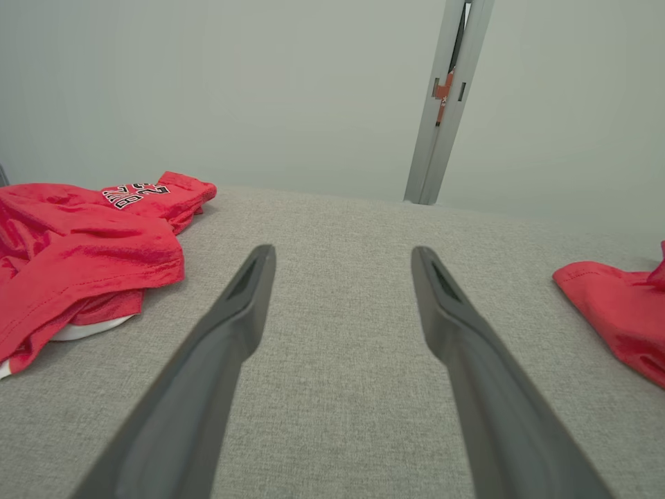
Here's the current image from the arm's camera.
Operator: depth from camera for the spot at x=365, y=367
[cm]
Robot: 22.5
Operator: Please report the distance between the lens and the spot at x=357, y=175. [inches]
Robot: 29.4
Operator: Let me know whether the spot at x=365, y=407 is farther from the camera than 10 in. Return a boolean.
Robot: False
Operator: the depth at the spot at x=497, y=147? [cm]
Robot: 69.8
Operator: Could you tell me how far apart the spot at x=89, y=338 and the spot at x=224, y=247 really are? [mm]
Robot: 130
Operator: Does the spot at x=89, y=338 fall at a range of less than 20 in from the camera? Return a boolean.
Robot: True
